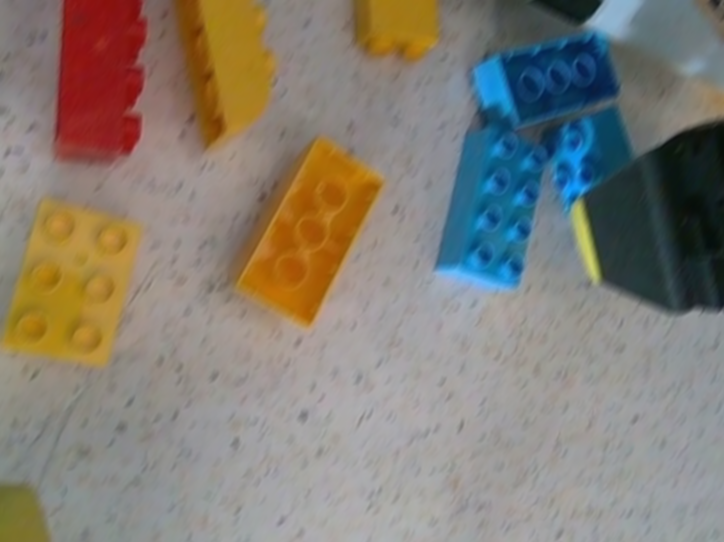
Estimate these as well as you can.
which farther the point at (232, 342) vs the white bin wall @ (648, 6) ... white bin wall @ (648, 6)
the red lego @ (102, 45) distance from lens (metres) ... 0.214
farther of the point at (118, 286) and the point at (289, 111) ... point at (289, 111)
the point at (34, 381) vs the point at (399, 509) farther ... point at (399, 509)
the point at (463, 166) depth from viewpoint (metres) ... 0.301
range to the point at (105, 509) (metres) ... 0.238
